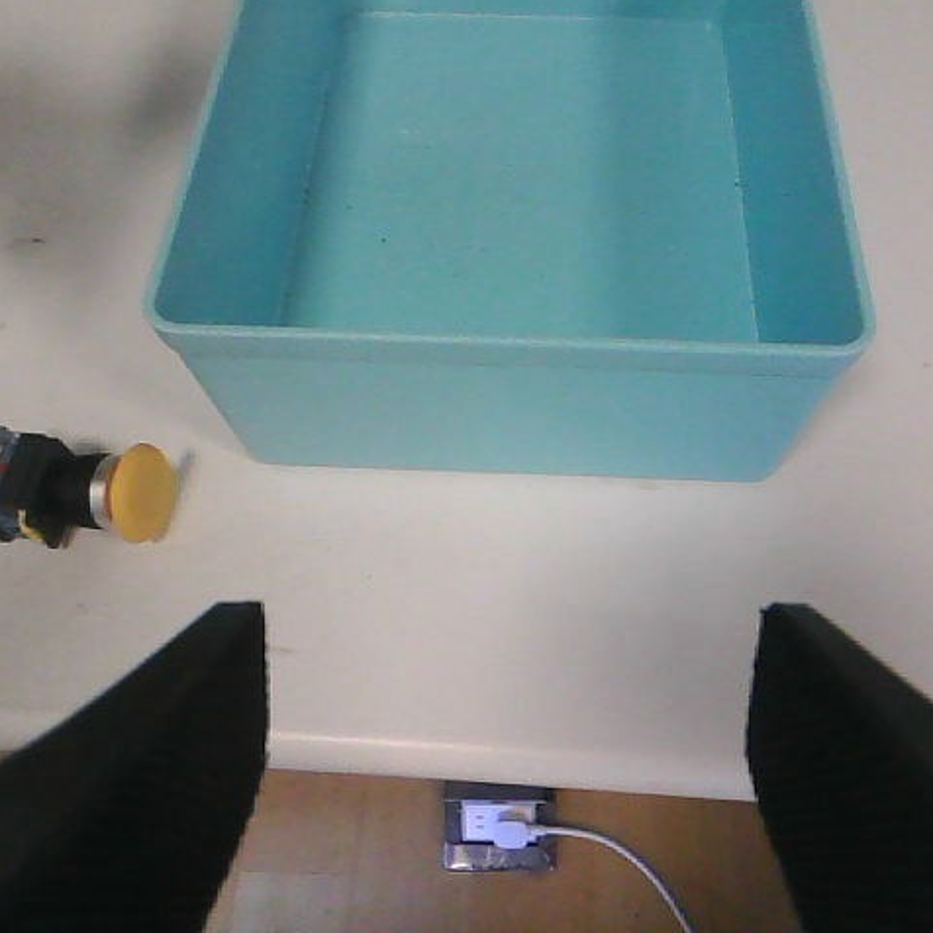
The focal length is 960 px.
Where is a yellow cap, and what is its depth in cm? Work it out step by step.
Pixel: (138, 491)
Opposite edges: (132, 542), (151, 446)
Apparent size = sqrt((151 - 132)**2 + (542 - 446)**2) = 98 px
True size ~ 3.7 cm
Depth = focal length * true size / apparent size = 960 * 3.7 / 98 = 36.2 cm
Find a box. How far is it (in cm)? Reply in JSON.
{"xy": [500, 232], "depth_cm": 46.2}
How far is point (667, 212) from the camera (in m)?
0.467
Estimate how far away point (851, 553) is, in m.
0.380
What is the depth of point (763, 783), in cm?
11.2
